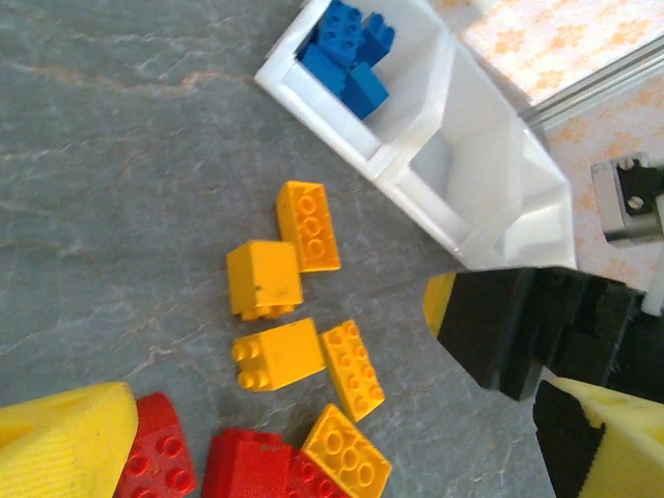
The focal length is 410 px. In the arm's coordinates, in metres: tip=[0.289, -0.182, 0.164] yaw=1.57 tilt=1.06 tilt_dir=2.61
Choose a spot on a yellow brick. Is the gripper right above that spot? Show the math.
Yellow brick: at (351, 370)
Spot straight below the gripper: (131, 412)
Offset right in the picture: about 0.138 m
Offset up in the picture: about 0.028 m
Picture right, in the arm's axes = (cos(yaw), sin(yaw)) = (cos(1.57), sin(1.57)) = (0.001, 1.000)
Picture up, in the arm's axes = (-sin(yaw), cos(yaw)) = (-1.000, 0.001)
Move = offset right * picture right + offset up * picture up = 0.138 * (0.001, 1.000) + 0.028 * (-1.000, 0.001) = (-0.028, 0.138) m
New position = tip + move = (0.289, -0.182) + (-0.028, 0.138) = (0.261, -0.044) m
Length of the move = sqrt((-0.028)^2 + 0.138^2) = 0.141 m
Lined up (within 0.02 m)? 0.141 >= 0.02, so no
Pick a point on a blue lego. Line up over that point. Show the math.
Blue lego: at (365, 92)
Spot straight below the gripper: (131, 412)
Offset right in the picture: about 0.138 m
Offset up in the picture: about 0.256 m
Picture right, in the arm's axes = (cos(yaw), sin(yaw)) = (cos(1.57), sin(1.57)) = (0.001, 1.000)
Picture up, in the arm's axes = (-sin(yaw), cos(yaw)) = (-1.000, 0.001)
Move = offset right * picture right + offset up * picture up = 0.138 * (0.001, 1.000) + 0.256 * (-1.000, 0.001) = (-0.256, 0.138) m
New position = tip + move = (0.289, -0.182) + (-0.256, 0.138) = (0.033, -0.044) m
Length of the move = sqrt((-0.256)^2 + 0.138^2) = 0.291 m
Lined up before moving (within 0.02 m)? 0.291 >= 0.02, so no
